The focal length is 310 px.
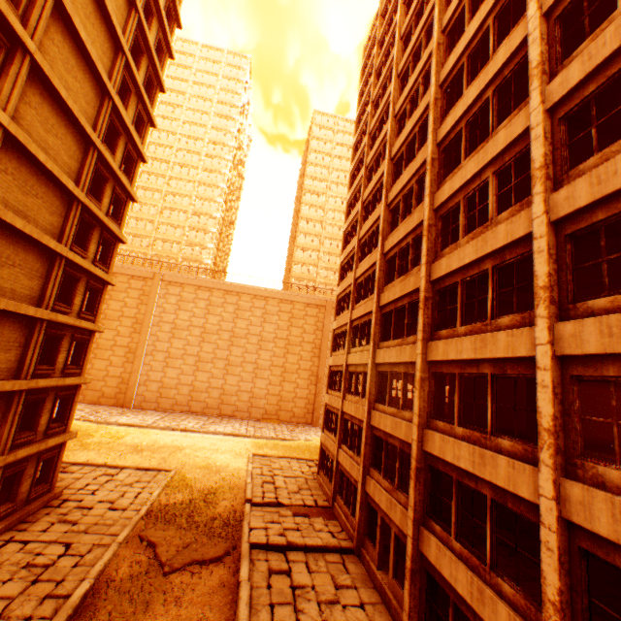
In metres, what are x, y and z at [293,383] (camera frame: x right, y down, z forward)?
(-2.44, 10.54, 44.66)

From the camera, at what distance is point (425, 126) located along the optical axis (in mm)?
16156

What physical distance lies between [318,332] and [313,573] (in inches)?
1377

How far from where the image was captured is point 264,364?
44.4 m

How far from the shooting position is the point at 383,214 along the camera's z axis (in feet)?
58.4

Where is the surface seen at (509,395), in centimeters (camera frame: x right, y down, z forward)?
(1101, 469, 1714)

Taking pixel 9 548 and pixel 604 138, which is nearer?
pixel 604 138

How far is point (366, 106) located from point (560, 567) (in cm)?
3331

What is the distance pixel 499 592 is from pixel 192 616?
375 inches

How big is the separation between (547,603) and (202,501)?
59.5ft

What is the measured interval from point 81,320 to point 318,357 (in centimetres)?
3278

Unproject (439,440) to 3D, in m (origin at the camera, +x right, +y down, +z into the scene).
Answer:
(4.05, 4.08, 9.78)

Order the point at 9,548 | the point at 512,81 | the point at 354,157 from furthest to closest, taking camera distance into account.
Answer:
the point at 354,157 > the point at 9,548 > the point at 512,81

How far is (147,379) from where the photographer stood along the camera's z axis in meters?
41.4

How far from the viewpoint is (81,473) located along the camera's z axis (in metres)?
20.9

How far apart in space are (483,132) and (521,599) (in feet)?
48.0

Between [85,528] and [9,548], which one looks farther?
[85,528]

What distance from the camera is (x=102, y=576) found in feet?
38.4

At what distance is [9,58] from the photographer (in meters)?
10.8

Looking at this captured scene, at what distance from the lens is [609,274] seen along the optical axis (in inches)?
389

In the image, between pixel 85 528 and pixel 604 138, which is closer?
pixel 604 138

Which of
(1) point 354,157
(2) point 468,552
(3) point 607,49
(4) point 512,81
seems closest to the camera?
(3) point 607,49

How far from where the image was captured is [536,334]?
685 cm
